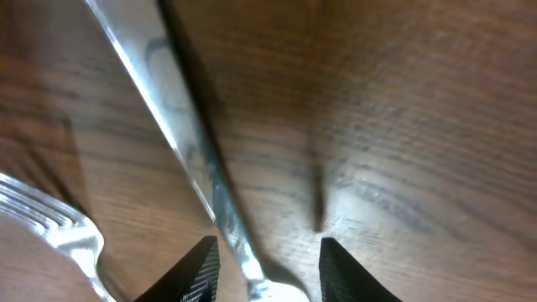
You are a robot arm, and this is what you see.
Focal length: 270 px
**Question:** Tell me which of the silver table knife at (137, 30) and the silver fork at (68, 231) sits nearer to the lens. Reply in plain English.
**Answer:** The nearer to the camera, of the silver table knife at (137, 30) and the silver fork at (68, 231), is the silver table knife.

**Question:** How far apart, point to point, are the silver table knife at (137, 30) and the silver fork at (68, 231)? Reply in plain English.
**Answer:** Between the silver table knife at (137, 30) and the silver fork at (68, 231), the distance is 8.7cm.

